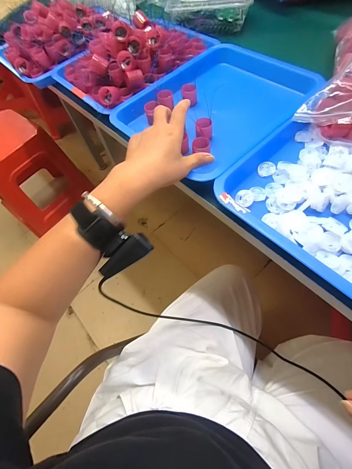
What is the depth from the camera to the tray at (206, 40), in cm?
51.8
